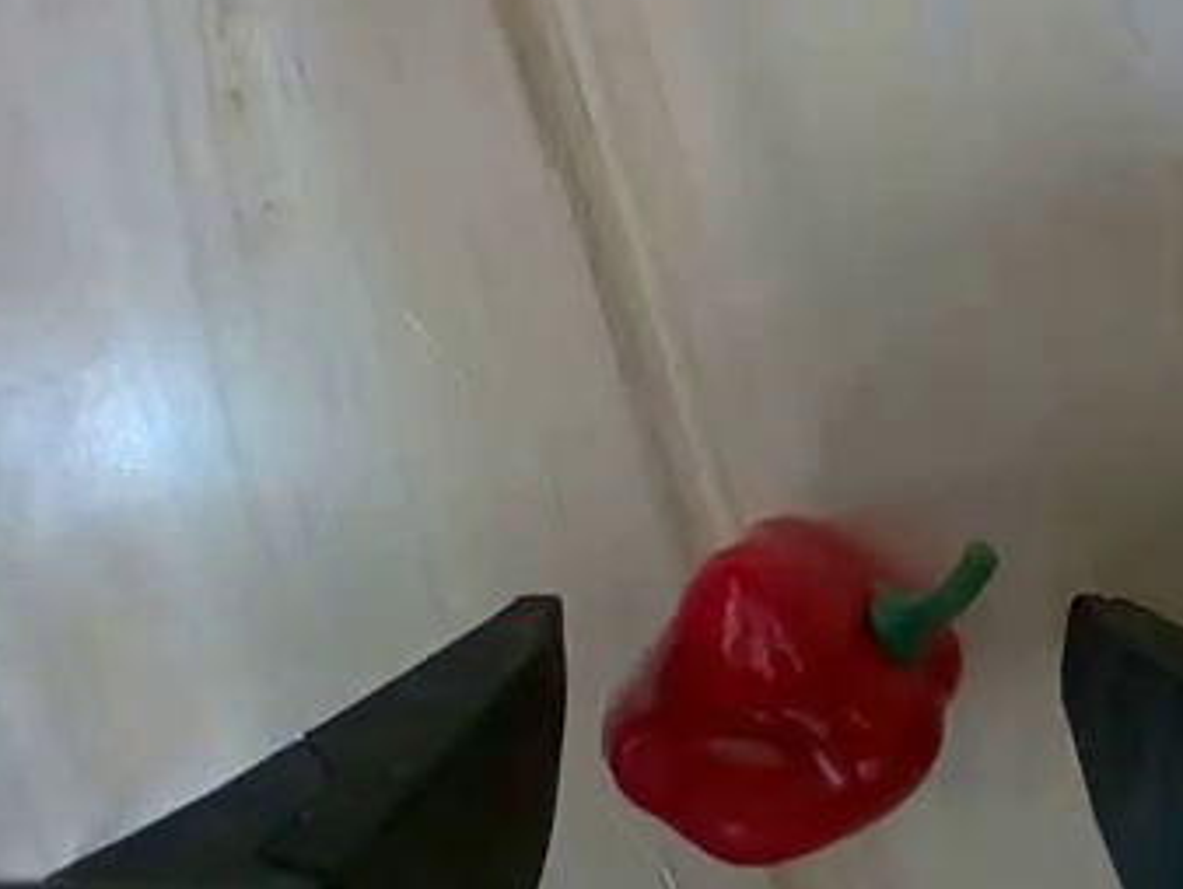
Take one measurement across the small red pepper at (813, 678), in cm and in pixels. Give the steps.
Physical size ≈ 2.7 cm
Opposite edges: (685, 597), (936, 756)
Size in pixels = √((936 − 685)² + (756 − 597)²) = 297 px
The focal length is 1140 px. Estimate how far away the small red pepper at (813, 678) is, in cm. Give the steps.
Depth = focal length × physical size / size in pixels = 1140 × 2.7 / 297 = 10.4 cm
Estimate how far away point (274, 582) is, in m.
0.15
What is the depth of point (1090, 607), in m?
0.10
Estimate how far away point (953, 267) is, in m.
0.11
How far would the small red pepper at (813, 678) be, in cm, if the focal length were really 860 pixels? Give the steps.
Depth = focal length × physical size / size in pixels = 860 × 2.7 / 297 = 7.8 cm
